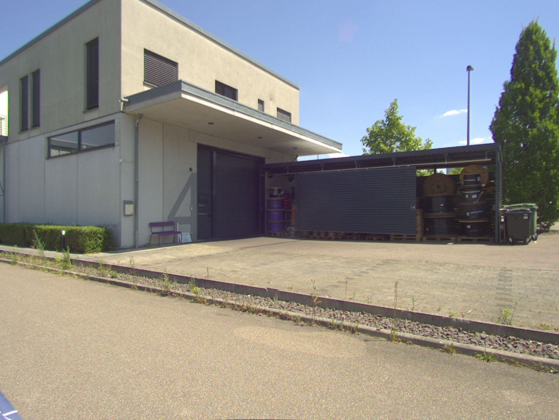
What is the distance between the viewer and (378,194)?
49.6 feet

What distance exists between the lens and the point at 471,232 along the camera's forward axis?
13.9m

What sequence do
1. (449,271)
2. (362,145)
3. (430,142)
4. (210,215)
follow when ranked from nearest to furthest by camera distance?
(449,271)
(210,215)
(430,142)
(362,145)

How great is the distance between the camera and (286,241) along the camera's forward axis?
15.8 meters

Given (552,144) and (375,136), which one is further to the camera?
(375,136)

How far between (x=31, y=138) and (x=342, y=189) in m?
14.8

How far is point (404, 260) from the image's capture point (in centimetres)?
919

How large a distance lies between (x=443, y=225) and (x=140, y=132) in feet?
40.1

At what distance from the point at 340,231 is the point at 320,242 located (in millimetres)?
1213

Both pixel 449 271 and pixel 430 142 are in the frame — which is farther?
pixel 430 142

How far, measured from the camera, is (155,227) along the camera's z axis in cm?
1304

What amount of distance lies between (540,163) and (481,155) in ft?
9.33

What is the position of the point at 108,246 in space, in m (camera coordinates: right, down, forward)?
(-5.81, 1.21, 11.49)

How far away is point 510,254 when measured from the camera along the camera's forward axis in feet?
33.4

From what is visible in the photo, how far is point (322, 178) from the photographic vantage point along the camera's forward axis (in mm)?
16537

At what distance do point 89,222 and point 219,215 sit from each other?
5824 mm

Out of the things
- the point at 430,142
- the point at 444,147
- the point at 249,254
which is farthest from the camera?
the point at 430,142

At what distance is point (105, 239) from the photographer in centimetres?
1138

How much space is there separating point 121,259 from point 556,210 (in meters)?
17.7

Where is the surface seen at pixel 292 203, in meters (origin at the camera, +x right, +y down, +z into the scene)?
(0.76, -0.39, 21.43)

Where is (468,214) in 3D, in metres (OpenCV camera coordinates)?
(7.22, 0.15, 13.84)

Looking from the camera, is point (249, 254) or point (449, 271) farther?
point (249, 254)

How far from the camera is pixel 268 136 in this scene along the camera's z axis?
1599 cm
